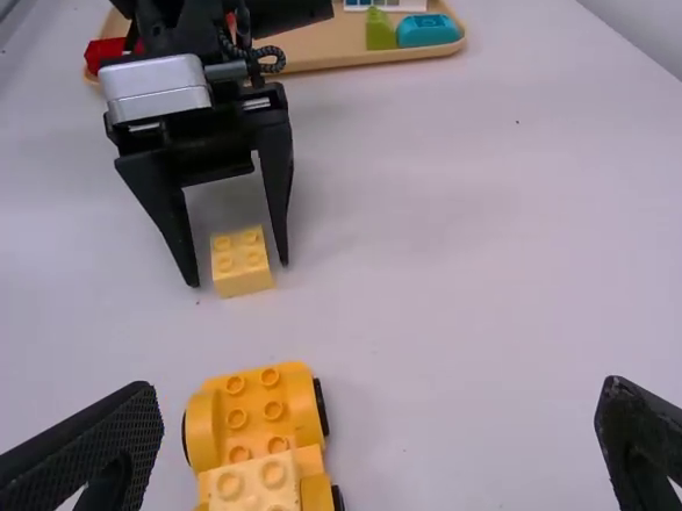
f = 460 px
If pixel size alone were used to judge real size, would that method overestimate or underestimate the green block near (380, 34) relative to the yellow block near (241, 272)?
Answer:
Underestimate.
Using screen coordinates where y increases downward, is the dy needed to move a cursor from the green block near (380, 34) to the yellow block near (241, 272) positive or negative?
Answer:
Positive.
On a mirror-reversed display of this view, which side of the yellow block near (241, 272) would the green block near (380, 34) show up on, left or right?
Answer:
Left.
If a photographer sorted just the yellow block near (241, 272) and the green block near (380, 34) into near and far layers, would the yellow block near (241, 272) go in the foreground or the background?
Answer:
The foreground.
Would pushing the green block near (380, 34) away from the yellow block near (241, 272) send it rightward in this image?
Answer:
Yes.
